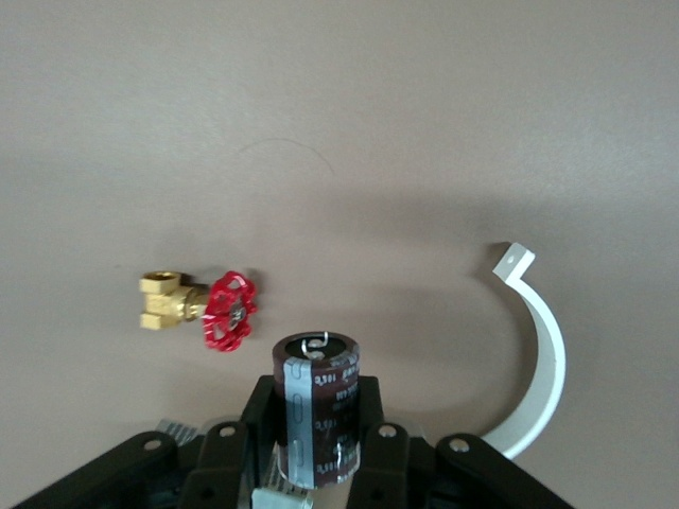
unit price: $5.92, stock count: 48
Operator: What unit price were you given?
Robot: The unit price is $5.92.
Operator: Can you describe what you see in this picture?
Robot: A black gripper is around a dark cylindrical capacitor with a pale stripe, with a brass valve with a red handwheel and a curved white piece lying on a plain grey surface.
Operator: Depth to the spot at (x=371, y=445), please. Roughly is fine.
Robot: 11 cm.
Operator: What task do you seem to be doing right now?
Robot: Grasping a capacitor.
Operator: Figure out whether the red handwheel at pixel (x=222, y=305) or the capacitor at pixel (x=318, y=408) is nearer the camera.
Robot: The capacitor.
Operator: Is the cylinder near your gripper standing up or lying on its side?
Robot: It is standing upright.
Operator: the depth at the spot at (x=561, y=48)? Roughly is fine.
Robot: 26 cm.
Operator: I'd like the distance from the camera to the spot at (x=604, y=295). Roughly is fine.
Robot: 29 cm.
